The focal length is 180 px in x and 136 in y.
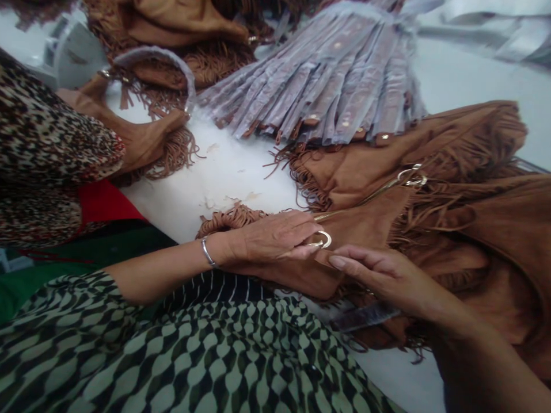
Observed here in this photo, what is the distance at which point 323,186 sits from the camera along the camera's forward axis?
15.60 inches

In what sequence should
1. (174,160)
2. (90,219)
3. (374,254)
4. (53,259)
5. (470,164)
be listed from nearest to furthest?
(374,254) < (90,219) < (470,164) < (174,160) < (53,259)

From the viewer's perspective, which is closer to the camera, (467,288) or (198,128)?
(467,288)

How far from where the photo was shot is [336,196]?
0.379 meters

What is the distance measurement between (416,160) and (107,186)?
58.3cm

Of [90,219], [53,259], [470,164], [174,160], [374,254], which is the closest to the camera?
[374,254]

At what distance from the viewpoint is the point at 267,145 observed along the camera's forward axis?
44.5cm

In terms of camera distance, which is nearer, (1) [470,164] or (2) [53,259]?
(1) [470,164]

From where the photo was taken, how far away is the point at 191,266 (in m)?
0.215

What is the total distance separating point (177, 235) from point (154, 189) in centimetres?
16.6

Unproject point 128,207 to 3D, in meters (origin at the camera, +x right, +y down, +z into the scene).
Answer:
(-0.334, 0.002, 0.357)

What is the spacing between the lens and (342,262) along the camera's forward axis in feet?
0.772

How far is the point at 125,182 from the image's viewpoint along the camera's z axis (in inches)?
15.25

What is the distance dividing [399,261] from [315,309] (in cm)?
28.6

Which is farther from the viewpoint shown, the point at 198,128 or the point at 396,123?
the point at 198,128

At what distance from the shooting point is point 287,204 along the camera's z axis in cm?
42.9

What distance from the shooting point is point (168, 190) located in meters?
0.408

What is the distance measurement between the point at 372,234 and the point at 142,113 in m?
0.647

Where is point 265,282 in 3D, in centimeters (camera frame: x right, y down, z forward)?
(-2.5, 22.1, 39.9)

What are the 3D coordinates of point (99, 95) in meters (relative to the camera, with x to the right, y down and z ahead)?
(-0.450, -0.382, 0.389)

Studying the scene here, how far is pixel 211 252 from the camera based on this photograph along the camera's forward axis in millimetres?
232

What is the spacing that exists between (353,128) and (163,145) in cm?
40.7

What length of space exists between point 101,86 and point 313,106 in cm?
52.6
